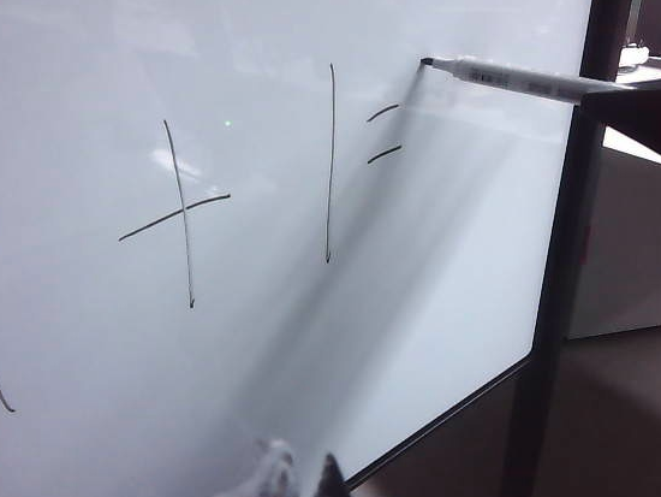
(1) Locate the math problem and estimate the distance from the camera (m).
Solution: column 266, row 183, 0.316 meters
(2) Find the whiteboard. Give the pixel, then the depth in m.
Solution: column 109, row 87, 0.249 meters
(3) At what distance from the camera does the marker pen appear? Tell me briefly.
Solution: The depth is 0.329 meters.
